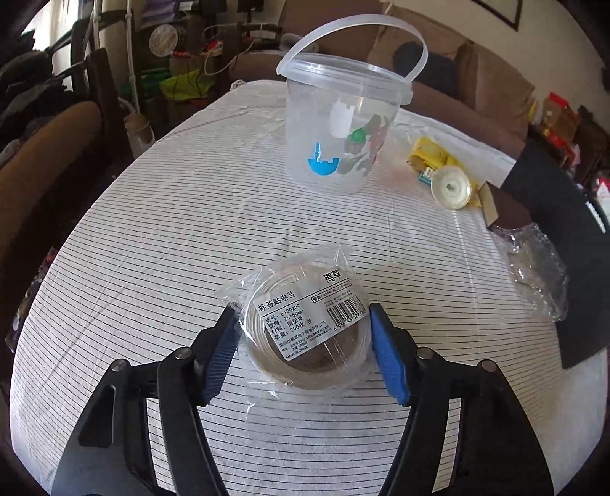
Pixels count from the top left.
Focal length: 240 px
| depth reading for the bucket @ (x=343, y=126) | 15.3 centimetres |
| extra camera distance pixel (x=113, y=177) compared to pixel (x=344, y=350) | 49.8 centimetres |
| the bagged label roll @ (x=309, y=336) depth | 9.4 centimetres |
| pixel (x=242, y=275) vs pixel (x=464, y=99) closest | pixel (x=242, y=275) |
| distance from camera to pixel (x=248, y=235) | 16.9 centimetres |
| pixel (x=504, y=238) range from camera | 21.6 centimetres |
| depth at pixel (x=419, y=300) | 15.3 centimetres |
